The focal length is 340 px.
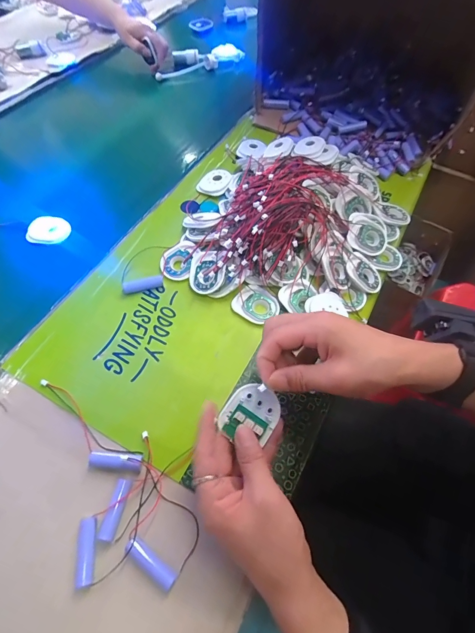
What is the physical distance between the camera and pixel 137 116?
830 millimetres

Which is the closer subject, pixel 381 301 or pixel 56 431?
pixel 56 431

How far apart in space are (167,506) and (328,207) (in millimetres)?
412

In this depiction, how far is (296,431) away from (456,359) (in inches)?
6.52

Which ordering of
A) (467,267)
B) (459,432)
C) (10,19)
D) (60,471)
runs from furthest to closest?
(467,267) > (10,19) > (459,432) > (60,471)

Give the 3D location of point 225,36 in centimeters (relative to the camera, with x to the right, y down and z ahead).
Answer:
(-3.7, -85.0, 102.7)

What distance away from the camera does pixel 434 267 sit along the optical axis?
4.190 ft

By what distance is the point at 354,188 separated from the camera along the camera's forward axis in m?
0.48

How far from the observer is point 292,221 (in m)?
0.41

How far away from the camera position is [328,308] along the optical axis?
1.375 ft

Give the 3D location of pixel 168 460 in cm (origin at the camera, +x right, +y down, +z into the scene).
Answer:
(-6.9, 14.4, 33.7)

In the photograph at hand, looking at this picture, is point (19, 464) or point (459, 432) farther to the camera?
point (459, 432)

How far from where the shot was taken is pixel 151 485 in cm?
32.0

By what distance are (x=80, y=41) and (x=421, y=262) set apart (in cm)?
128.1

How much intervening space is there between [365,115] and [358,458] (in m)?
0.59

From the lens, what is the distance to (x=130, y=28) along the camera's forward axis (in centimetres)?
75.6

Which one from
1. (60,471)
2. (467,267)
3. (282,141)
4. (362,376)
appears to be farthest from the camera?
(467,267)

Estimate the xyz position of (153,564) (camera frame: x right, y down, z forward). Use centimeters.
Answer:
(-7.2, 21.2, 29.0)

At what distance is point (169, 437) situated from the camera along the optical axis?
348mm

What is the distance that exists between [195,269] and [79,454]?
0.25 meters

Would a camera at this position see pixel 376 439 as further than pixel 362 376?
Yes

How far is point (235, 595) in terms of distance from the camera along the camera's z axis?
0.29 meters

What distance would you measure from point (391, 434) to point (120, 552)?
31.9 cm
